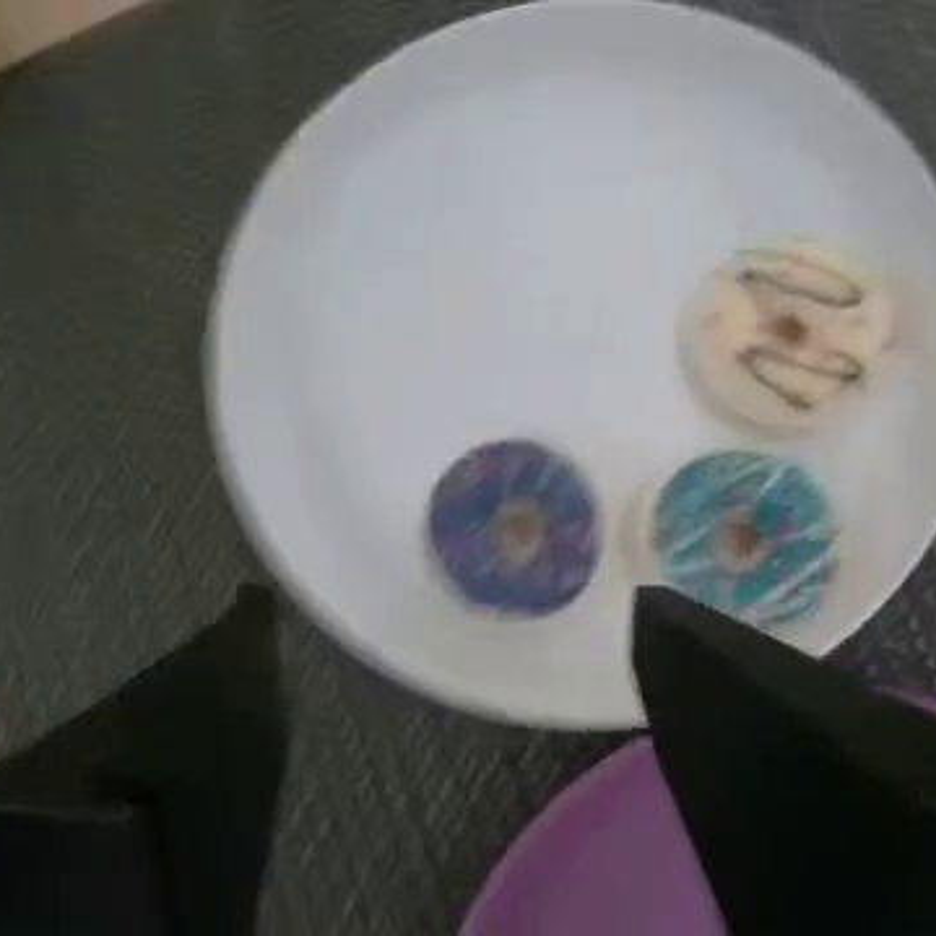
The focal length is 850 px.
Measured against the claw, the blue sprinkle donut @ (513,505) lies right.
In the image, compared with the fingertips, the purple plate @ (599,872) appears lower.
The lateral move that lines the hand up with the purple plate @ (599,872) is 4.2 centimetres right.
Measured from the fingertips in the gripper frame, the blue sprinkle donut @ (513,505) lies 2.1 centimetres right, 2.9 centimetres down and 10.6 centimetres forward.
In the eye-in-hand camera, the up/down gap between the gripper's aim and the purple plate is 11.3 centimetres down.
